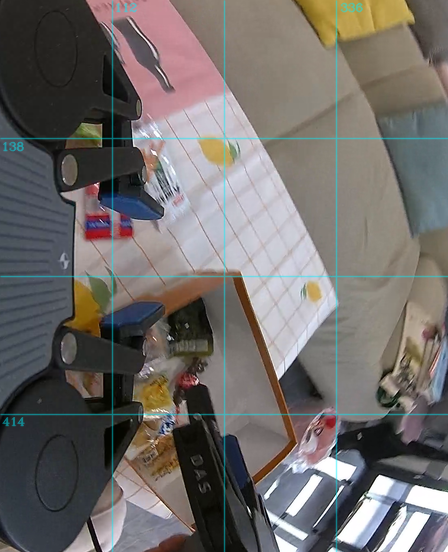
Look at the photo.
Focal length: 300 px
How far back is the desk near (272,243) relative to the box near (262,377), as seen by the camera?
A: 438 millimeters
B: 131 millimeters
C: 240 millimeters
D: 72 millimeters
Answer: B
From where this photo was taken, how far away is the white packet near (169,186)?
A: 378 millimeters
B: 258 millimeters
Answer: A
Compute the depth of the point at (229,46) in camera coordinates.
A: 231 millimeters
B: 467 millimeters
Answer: B
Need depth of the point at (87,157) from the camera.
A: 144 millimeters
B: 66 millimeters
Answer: B
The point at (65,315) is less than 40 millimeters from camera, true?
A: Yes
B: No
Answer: B
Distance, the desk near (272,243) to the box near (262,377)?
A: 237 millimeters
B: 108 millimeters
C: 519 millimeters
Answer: A
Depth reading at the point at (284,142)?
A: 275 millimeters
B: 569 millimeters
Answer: B
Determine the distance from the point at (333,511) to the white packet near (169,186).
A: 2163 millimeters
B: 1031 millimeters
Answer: A
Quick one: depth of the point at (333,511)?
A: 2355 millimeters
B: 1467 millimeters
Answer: B
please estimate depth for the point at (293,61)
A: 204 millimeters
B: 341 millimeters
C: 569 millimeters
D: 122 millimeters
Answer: C
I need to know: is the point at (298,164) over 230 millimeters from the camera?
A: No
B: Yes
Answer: B
